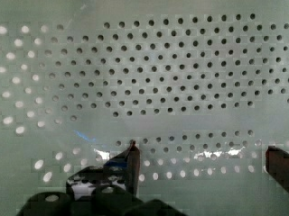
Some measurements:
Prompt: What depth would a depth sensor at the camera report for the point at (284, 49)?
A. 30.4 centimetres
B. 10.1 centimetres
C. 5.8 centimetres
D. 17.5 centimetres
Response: D

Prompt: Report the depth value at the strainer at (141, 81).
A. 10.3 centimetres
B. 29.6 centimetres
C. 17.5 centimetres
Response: C

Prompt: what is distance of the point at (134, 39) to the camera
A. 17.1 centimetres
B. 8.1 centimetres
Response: A

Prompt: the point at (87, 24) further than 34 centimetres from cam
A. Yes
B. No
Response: B

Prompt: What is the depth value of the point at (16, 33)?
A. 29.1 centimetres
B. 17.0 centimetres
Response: B

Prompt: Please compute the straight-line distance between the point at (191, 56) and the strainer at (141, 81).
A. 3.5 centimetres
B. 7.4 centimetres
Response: A

